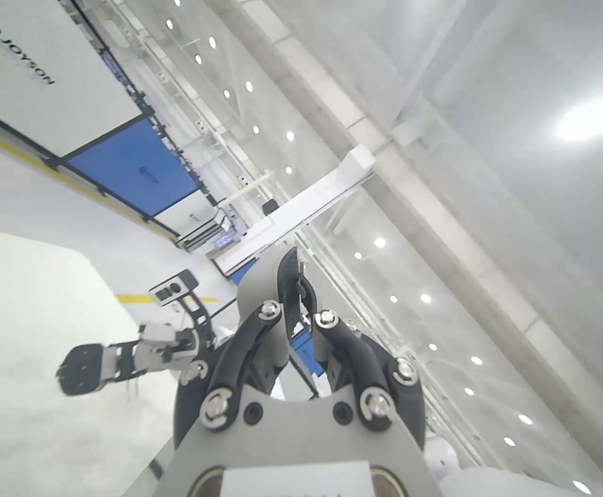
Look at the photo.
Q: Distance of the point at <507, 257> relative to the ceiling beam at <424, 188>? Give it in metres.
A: 1.150 metres
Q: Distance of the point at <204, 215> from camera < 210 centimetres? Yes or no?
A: no
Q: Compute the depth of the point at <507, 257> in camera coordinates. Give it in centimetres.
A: 226.8 centimetres
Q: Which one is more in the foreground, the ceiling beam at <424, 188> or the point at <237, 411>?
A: the point at <237, 411>
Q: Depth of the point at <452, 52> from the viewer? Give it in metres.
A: 1.620 metres
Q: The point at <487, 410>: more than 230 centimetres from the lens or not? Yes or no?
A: yes
